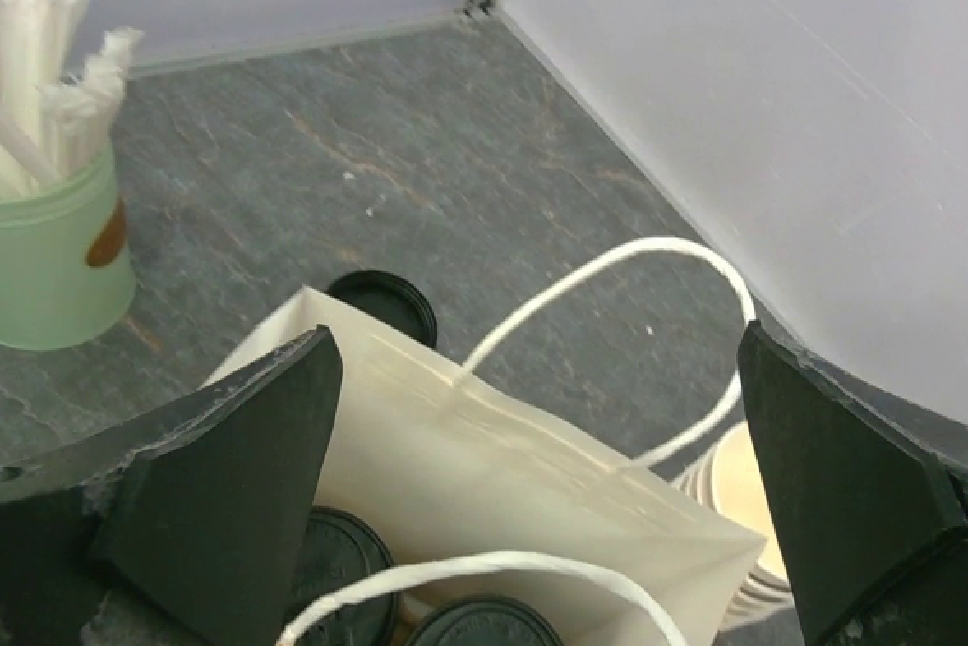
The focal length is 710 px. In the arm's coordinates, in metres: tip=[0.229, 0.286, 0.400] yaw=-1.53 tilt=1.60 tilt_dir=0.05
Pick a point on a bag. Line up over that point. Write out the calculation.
Bag: at (464, 470)
Going straight down, the gripper lands at: (368, 632)
Offset right in the image ~ 0.025 m
Offset up in the image ~ 0.055 m
Image right, in the arm's axes = (cos(yaw), sin(yaw)) = (cos(-1.53), sin(-1.53)) = (0.041, -0.999)
Image up, in the arm's axes = (-sin(yaw), cos(yaw)) = (0.999, 0.041)
Move = offset right * image right + offset up * image up = 0.025 * (0.041, -0.999) + 0.055 * (0.999, 0.041) = (0.056, -0.023) m
Target = tip + move = (0.229, 0.286) + (0.056, -0.023) = (0.285, 0.263) m
Distance to move = sqrt(0.056**2 + (-0.023)**2) = 0.061 m
Lined up to begin with (within 0.02 m)? 0.061 >= 0.02, so no
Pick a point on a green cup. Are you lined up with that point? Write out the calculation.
Green cup: at (33, 252)
Going straight down, the gripper lands at: (368, 632)
Offset right in the image ~ -0.228 m
Offset up in the image ~ 0.198 m
Image right, in the arm's axes = (cos(yaw), sin(yaw)) = (cos(-1.53), sin(-1.53)) = (0.041, -0.999)
Image up, in the arm's axes = (-sin(yaw), cos(yaw)) = (0.999, 0.041)
Move = offset right * image right + offset up * image up = -0.228 * (0.041, -0.999) + 0.198 * (0.999, 0.041) = (0.188, 0.236) m
Target = tip + move = (0.229, 0.286) + (0.188, 0.236) = (0.417, 0.522) m
Distance to move = sqrt(0.188**2 + 0.236**2) = 0.302 m
Lined up (within 0.02 m)? 0.302 >= 0.02, so no
